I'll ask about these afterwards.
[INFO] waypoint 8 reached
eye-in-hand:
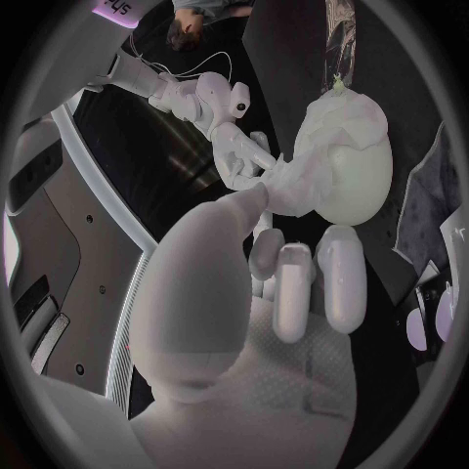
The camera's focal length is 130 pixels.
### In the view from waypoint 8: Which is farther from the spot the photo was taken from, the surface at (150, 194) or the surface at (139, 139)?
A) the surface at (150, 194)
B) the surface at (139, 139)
A

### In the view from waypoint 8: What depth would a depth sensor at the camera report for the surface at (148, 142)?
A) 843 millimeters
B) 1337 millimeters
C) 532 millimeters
A

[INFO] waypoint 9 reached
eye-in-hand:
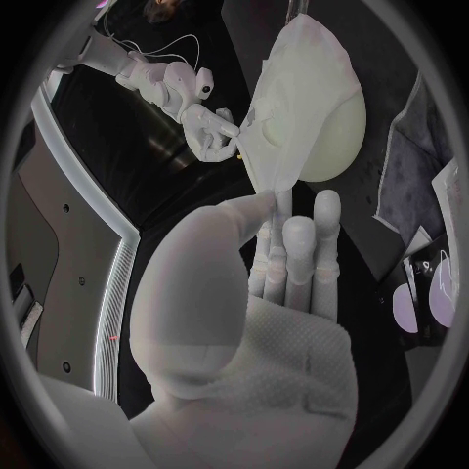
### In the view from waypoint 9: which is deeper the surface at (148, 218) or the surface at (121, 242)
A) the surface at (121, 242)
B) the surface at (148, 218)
B

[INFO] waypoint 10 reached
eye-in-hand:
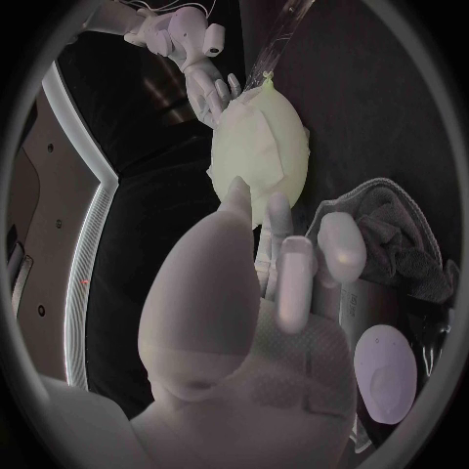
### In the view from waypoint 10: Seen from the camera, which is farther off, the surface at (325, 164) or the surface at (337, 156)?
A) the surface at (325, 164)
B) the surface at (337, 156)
A

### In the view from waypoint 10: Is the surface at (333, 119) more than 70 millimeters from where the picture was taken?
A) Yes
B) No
A

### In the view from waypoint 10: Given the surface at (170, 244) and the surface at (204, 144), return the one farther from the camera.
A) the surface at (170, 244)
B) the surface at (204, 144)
B

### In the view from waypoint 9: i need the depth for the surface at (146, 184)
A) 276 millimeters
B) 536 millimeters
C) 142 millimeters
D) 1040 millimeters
D

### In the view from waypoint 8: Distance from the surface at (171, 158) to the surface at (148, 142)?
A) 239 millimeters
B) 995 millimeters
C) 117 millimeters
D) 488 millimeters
A

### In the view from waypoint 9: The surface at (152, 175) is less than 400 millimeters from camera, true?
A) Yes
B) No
B

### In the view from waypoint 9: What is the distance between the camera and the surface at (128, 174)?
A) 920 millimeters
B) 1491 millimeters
A

